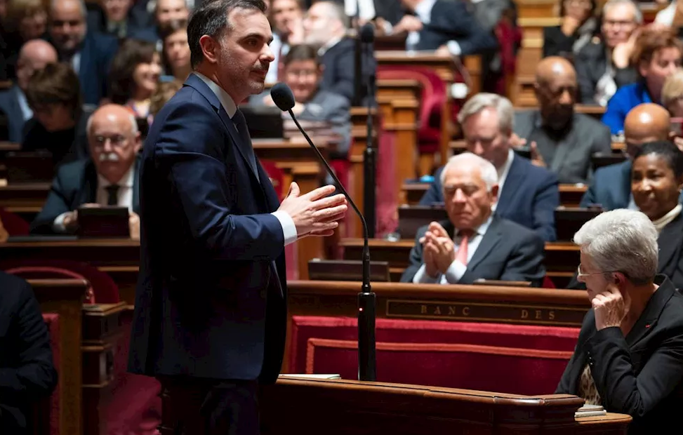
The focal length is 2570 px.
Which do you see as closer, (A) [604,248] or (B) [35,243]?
(A) [604,248]

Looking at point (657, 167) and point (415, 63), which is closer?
point (657, 167)

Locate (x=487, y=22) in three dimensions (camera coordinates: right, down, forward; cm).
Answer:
(101, -135, 1782)

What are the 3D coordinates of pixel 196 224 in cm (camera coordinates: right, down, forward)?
(-26, 1, 457)

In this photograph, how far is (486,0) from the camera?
18.0 meters

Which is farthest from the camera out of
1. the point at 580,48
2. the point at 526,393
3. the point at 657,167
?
the point at 580,48

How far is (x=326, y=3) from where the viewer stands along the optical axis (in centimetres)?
1453

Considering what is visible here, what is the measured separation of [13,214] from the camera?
34.7 ft

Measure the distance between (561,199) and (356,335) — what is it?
3678 millimetres

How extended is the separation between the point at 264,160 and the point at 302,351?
3459mm

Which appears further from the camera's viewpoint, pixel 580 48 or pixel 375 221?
pixel 580 48

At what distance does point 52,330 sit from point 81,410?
25cm

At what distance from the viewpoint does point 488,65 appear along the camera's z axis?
17.3 meters

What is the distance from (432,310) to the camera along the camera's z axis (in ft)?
23.5

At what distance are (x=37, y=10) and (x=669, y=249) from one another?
27.4ft

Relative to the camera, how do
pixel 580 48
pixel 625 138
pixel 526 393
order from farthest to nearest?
1. pixel 580 48
2. pixel 625 138
3. pixel 526 393

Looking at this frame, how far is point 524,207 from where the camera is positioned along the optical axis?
9.64 metres

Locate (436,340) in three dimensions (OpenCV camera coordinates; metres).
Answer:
(0.26, 0.34, 7.09)

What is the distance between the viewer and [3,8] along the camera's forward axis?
17519 mm

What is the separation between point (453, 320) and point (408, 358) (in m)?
0.17

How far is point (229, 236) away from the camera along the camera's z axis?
4.57 meters

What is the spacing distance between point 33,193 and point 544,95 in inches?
92.8

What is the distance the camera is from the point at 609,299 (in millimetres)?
5787
